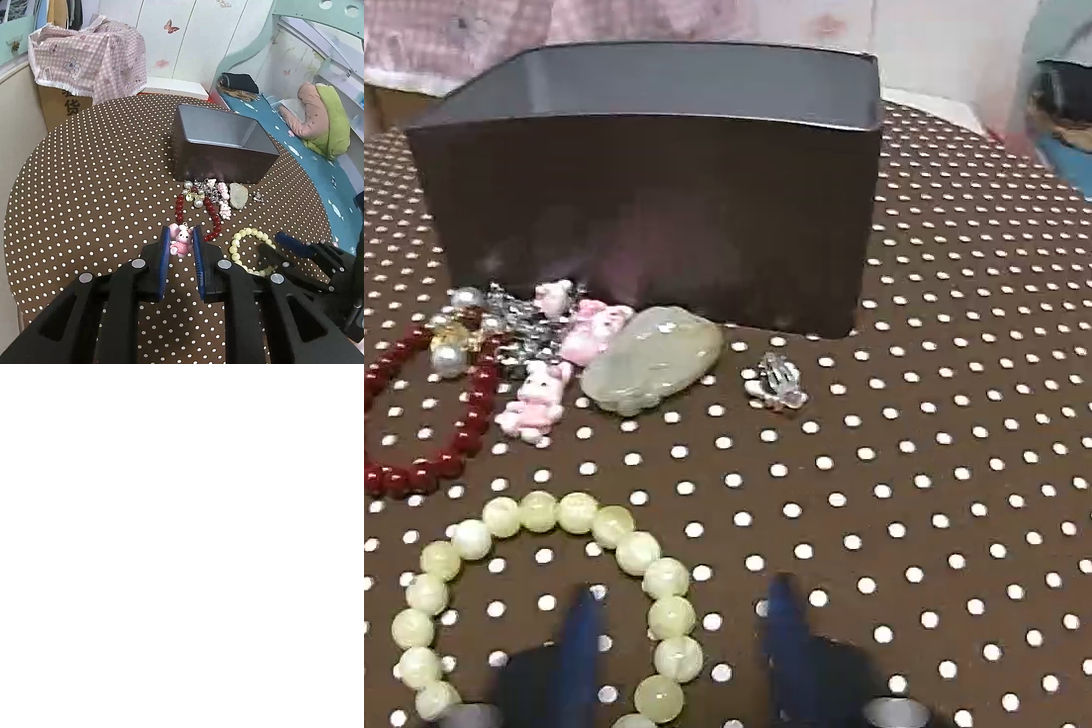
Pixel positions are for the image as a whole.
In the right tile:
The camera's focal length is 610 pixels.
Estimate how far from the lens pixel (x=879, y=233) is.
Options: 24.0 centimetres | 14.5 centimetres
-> 24.0 centimetres
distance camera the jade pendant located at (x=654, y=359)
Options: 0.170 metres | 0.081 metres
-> 0.170 metres
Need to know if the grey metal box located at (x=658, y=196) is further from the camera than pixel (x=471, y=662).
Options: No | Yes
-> Yes
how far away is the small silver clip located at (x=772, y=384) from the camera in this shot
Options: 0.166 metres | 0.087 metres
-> 0.166 metres
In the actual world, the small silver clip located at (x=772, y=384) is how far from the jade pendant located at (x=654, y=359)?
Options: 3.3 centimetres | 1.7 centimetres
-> 3.3 centimetres
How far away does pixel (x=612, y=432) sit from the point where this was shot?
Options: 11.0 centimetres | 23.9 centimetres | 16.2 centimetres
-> 16.2 centimetres
